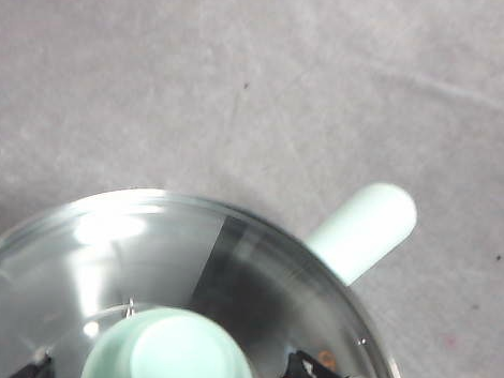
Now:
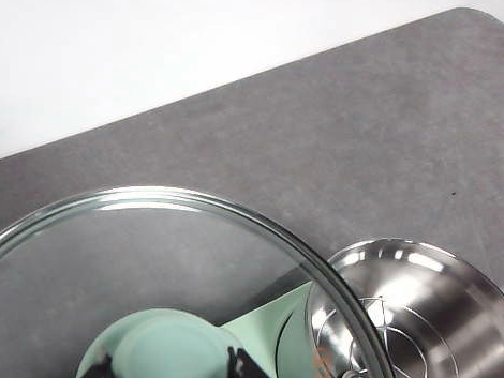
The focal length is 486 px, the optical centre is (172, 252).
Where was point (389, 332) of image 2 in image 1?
hidden
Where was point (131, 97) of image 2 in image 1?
out of view
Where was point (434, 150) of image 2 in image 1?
[212, 31]
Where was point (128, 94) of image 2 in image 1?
out of view
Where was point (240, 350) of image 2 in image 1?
on the gripper
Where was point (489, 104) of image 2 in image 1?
out of view
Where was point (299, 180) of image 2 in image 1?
[25, 120]
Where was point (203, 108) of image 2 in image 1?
out of view
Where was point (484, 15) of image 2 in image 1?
out of view
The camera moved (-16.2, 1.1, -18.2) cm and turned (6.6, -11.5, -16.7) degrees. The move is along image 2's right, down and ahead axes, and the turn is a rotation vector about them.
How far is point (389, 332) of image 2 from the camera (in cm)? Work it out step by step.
Match in image 1: hidden, so can't triangulate
Estimated depth ≈ 41.3 cm
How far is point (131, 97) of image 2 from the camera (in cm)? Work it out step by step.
Match in image 1: out of view, so can't triangulate
Estimated depth ≈ 60.2 cm
